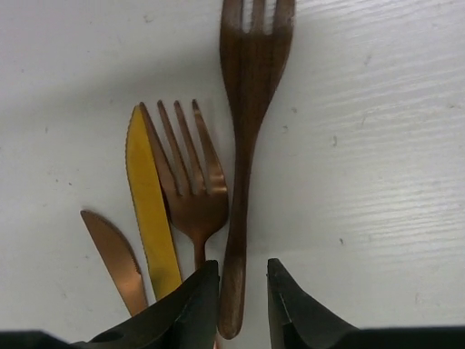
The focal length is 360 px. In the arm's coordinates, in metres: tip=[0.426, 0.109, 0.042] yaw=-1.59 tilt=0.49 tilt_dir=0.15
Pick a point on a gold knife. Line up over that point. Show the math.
Gold knife: pixel (143, 177)
Where the gripper would land: (245, 253)
Offset right in the picture ≈ -0.043 m
Offset up in the picture ≈ 0.034 m
Picture right, in the arm's axes = (cos(yaw), sin(yaw)) = (cos(-1.59), sin(-1.59)) = (-0.019, -1.000)
Picture up, in the arm's axes = (-sin(yaw), cos(yaw)) = (1.000, -0.019)
Move = offset right × picture right + offset up × picture up = -0.043 × (-0.019, -1.000) + 0.034 × (1.000, -0.019) = (0.035, 0.042) m
Goal = tip + move = (0.426, 0.109) + (0.035, 0.042) = (0.461, 0.151) m
Length of the move = √(0.035² + 0.042²) = 0.055 m
Lined up to begin with (within 0.02 m)? 0.055 ≥ 0.02, so no
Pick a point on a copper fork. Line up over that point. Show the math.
Copper fork: pixel (197, 204)
Where the gripper would land: (245, 253)
Offset right in the picture ≈ -0.020 m
Offset up in the picture ≈ 0.023 m
Picture right, in the arm's axes = (cos(yaw), sin(yaw)) = (cos(-1.59), sin(-1.59)) = (-0.019, -1.000)
Picture up, in the arm's axes = (-sin(yaw), cos(yaw)) = (1.000, -0.019)
Move = offset right × picture right + offset up × picture up = -0.020 × (-0.019, -1.000) + 0.023 × (1.000, -0.019) = (0.023, 0.020) m
Goal = tip + move = (0.426, 0.109) + (0.023, 0.020) = (0.449, 0.129) m
Length of the move = √(0.023² + 0.020²) = 0.030 m
Lined up to begin with (within 0.02 m)? 0.030 ≥ 0.02, so no
